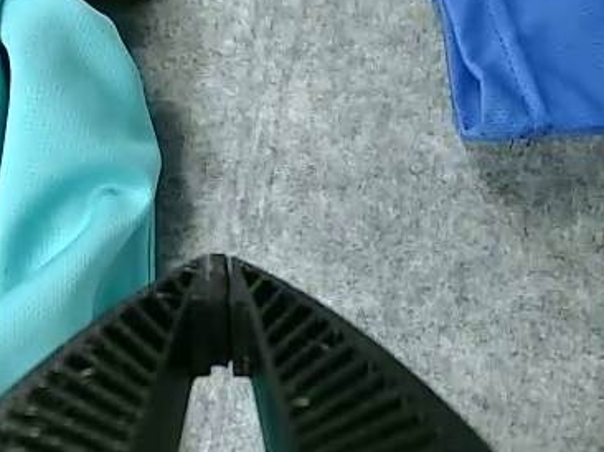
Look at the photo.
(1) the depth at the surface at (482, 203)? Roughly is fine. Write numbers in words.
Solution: Twenty-three centimetres.
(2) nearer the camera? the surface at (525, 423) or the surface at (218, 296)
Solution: The surface at (218, 296).
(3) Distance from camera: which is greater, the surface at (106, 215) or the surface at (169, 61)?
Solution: The surface at (169, 61).
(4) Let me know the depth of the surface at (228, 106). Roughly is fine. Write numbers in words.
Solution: Twenty-four centimetres.
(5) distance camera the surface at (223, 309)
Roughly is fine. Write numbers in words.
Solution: Twelve centimetres.
